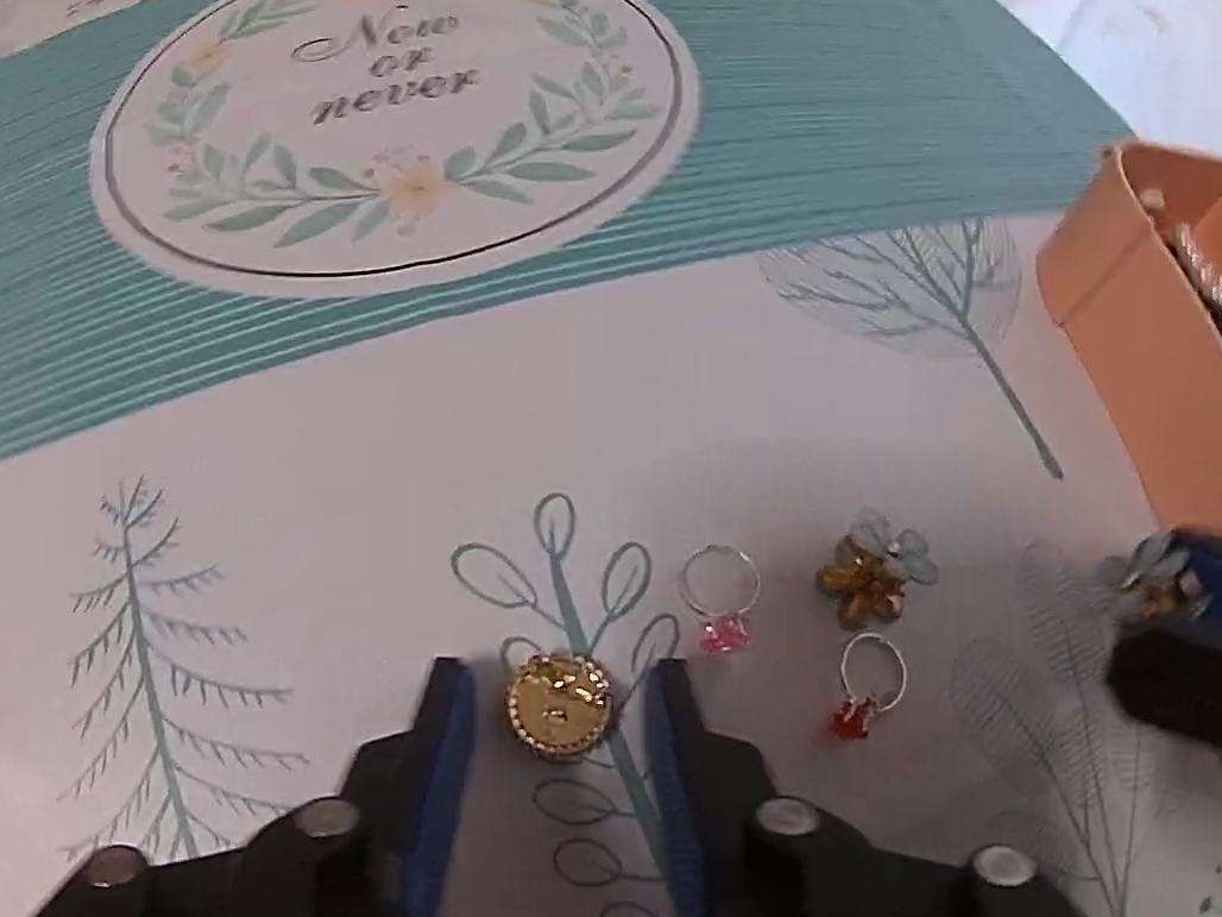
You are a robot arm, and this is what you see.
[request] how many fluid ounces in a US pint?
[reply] There are 16 US fluid ounces in a US pint.
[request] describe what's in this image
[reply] A gripper is positioned over a small round gold piece on a printed cloth, with two beaded rings and some flower-shaped jewellery to its right.
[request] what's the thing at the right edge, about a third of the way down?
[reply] It's an open container with a few things inside, only partly in view.
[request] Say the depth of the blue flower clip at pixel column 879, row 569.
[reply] 140 mm.
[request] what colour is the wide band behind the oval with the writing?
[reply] teal with thin white lines
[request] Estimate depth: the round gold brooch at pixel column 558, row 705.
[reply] 125 mm.
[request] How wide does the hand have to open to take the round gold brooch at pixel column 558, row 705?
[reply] 20 mm.
